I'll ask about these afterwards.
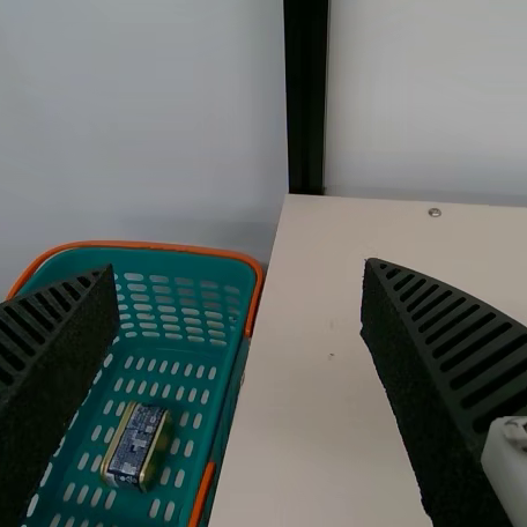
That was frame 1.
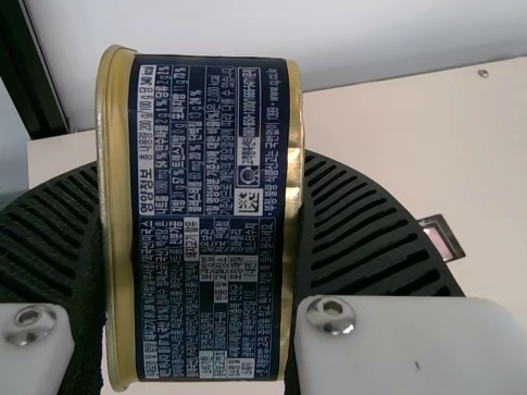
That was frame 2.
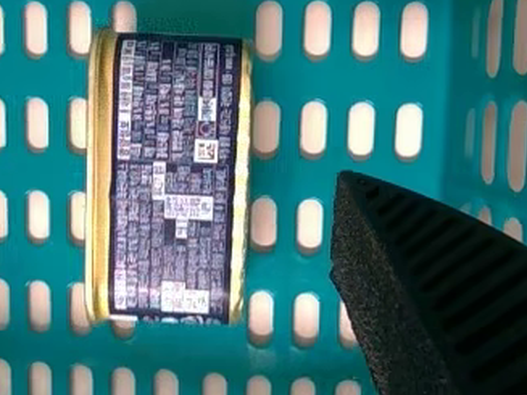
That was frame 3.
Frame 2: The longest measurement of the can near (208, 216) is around 8.2 cm.
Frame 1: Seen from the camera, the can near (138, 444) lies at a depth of 52.3 cm.
